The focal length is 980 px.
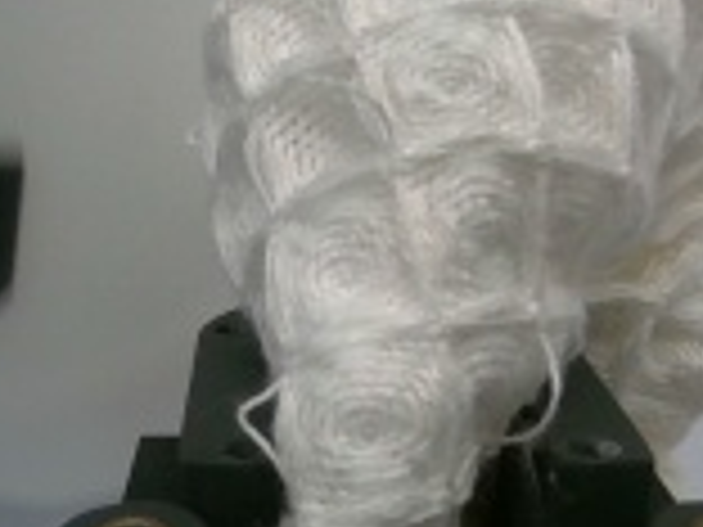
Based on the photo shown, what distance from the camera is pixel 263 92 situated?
3.08 inches

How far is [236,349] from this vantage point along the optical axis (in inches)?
3.72

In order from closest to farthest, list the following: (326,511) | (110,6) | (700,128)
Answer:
1. (326,511)
2. (700,128)
3. (110,6)

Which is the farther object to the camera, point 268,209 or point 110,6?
point 110,6

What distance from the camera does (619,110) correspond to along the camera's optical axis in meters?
0.076

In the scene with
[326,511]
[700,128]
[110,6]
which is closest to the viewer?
[326,511]

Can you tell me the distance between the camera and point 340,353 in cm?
7.4

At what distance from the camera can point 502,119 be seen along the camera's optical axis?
0.074m

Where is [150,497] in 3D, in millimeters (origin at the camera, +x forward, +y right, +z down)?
(81, -17, 20)

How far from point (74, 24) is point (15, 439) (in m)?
0.077

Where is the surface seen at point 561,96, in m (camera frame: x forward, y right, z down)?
(0.075, 0.016, -0.012)

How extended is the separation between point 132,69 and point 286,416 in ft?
0.254

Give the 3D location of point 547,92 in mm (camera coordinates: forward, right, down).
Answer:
(75, 14, -13)

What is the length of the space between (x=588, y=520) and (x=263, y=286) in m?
0.032

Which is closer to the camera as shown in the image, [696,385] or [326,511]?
[326,511]

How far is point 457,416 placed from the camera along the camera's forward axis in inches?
2.91

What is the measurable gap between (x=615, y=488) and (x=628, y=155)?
26 millimetres

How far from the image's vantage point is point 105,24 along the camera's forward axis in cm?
13.2

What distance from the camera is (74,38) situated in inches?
5.12

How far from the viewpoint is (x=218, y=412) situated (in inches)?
3.26

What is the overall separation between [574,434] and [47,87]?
86 mm

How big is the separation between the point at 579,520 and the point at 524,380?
11mm

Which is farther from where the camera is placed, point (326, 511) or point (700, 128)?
point (700, 128)
